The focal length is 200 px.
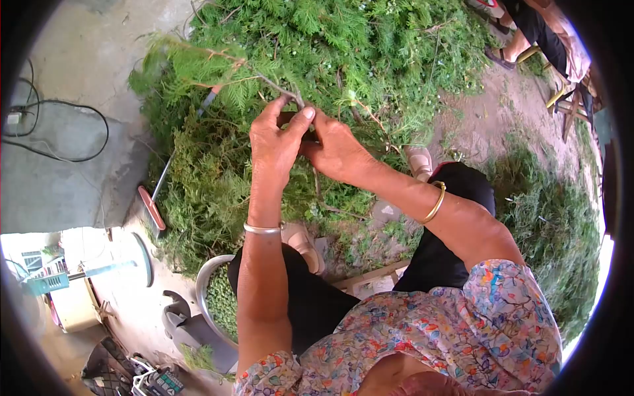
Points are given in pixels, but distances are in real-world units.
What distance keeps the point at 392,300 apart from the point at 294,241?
1.415ft

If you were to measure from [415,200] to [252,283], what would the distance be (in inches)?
9.01

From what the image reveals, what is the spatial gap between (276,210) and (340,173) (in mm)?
92

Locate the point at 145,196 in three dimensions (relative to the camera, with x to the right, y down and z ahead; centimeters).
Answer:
(-88.0, 3.3, 83.4)

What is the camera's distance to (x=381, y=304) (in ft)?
1.023

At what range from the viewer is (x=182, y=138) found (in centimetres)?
54.8

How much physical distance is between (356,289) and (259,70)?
2.392ft

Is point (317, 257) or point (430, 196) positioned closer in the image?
point (430, 196)

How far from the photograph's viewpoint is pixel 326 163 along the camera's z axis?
9.64 inches

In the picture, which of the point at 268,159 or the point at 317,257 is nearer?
the point at 268,159

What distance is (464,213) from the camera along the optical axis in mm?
190

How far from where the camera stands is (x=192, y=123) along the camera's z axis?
0.553 metres

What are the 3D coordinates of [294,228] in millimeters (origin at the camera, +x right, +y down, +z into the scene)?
(-49, 133, 701)

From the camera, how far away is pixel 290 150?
0.241 m

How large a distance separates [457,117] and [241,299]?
2.932 ft

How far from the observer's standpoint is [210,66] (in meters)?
0.215

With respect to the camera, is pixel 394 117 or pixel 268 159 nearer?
pixel 268 159

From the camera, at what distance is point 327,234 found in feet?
2.367

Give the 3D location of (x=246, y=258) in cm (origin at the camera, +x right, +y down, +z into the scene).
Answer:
(-8.2, 9.1, 24.8)

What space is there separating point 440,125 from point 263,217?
0.739 meters

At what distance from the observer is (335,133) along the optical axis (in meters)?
0.239
